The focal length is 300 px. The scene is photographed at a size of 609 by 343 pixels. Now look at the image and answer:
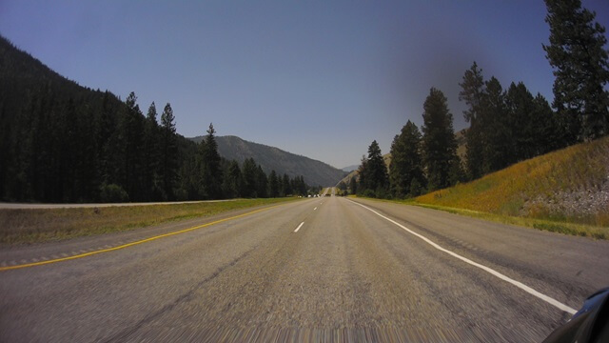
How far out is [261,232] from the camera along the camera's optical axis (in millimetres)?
11047

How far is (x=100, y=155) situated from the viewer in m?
53.7

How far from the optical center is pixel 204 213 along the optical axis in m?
23.6

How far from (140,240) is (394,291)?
8.16 meters

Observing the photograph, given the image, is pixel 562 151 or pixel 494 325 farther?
pixel 562 151

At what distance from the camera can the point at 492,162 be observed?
166 ft

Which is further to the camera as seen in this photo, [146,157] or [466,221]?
[146,157]

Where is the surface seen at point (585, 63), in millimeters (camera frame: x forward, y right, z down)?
(27438, 26103, -10026)

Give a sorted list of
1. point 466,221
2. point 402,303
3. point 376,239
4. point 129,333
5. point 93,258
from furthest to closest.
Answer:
1. point 466,221
2. point 376,239
3. point 93,258
4. point 402,303
5. point 129,333

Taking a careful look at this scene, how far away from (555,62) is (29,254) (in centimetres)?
4001

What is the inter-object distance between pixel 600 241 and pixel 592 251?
220 cm

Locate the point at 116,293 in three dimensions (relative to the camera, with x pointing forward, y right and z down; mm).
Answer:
(4227, -2687, 1749)

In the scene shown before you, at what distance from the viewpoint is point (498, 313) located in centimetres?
340

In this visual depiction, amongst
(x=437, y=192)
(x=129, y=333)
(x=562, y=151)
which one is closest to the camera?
(x=129, y=333)

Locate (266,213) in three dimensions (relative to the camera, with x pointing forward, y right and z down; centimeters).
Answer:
(2094, -266, 300)

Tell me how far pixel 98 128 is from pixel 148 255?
62.3 meters

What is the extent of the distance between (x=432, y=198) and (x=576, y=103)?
16570 millimetres

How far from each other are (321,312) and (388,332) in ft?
2.79

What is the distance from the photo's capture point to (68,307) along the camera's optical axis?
3.71 meters

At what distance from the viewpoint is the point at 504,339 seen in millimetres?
2795

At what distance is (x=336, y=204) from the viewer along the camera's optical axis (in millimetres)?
37375

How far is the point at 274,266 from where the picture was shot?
5.80m

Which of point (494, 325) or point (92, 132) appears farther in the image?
point (92, 132)
